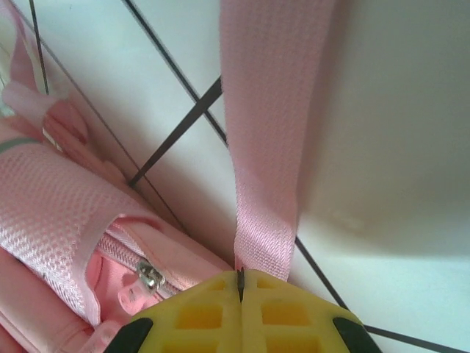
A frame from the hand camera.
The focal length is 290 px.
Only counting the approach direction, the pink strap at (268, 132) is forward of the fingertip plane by 0.9 centimeters.
